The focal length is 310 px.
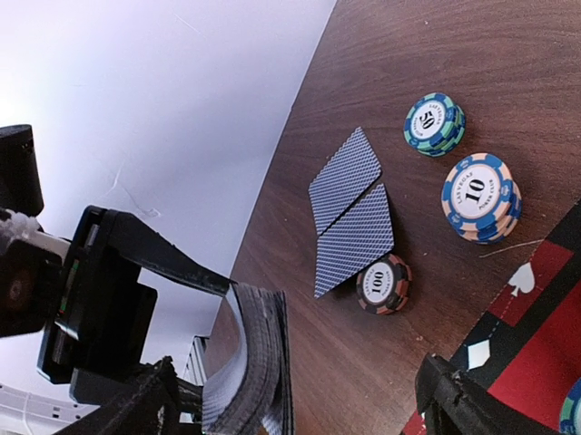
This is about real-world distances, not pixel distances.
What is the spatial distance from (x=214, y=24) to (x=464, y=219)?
0.455m

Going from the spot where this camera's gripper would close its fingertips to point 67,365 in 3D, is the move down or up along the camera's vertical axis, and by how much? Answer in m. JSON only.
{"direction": "down", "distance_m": 0.023}

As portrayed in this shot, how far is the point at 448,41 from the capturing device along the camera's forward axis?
0.192m

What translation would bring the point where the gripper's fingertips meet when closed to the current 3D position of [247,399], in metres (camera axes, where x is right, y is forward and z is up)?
(-0.018, -0.001, -0.008)

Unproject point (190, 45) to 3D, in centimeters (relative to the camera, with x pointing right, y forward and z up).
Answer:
(-15.9, 40.1, 25.7)

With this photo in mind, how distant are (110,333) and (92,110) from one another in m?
0.382

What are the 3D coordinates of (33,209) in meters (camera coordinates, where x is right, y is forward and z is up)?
(-0.170, 0.150, 0.003)

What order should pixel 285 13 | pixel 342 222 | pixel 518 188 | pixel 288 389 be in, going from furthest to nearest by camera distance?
pixel 285 13 → pixel 342 222 → pixel 518 188 → pixel 288 389

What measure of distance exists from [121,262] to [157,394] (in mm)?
85

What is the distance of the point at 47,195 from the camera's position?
37.3 centimetres

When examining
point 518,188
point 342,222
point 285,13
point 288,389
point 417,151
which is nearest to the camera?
point 288,389

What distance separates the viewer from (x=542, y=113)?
0.120 meters

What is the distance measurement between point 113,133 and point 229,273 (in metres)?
0.292

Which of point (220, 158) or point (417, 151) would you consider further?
point (220, 158)

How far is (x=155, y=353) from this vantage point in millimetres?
517

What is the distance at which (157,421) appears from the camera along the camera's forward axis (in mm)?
76

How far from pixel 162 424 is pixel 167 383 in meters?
0.015

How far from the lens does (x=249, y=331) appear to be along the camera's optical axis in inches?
3.93

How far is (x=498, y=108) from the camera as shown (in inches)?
5.73

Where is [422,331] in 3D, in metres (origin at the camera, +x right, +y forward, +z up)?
(0.072, 0.156, -0.066)

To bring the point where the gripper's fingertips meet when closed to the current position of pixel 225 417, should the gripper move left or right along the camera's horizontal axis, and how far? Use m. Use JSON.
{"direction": "left", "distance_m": 0.025}

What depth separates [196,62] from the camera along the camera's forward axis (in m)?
0.411

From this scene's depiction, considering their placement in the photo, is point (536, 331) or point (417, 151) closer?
point (536, 331)

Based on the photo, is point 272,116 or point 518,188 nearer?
point 518,188

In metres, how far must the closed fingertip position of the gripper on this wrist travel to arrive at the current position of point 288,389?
0.011

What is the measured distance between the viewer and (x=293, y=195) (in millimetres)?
345

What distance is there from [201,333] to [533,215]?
1.847ft
